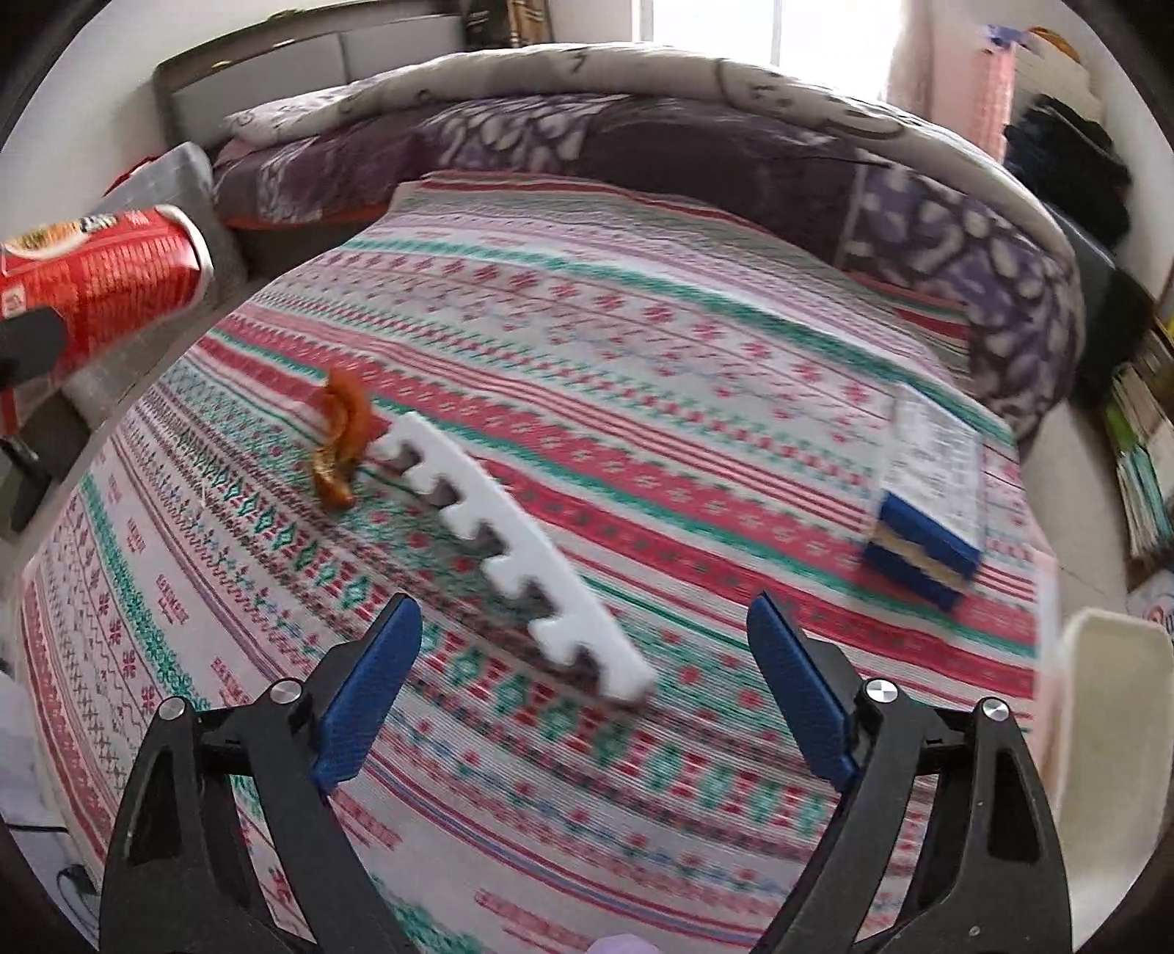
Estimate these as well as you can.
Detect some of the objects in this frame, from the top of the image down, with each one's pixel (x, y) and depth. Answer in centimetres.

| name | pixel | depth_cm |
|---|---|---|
| bed | [678, 306] | 23.6 |
| orange plastic object | [346, 406] | 18.8 |
| blue and white box | [927, 535] | 13.4 |

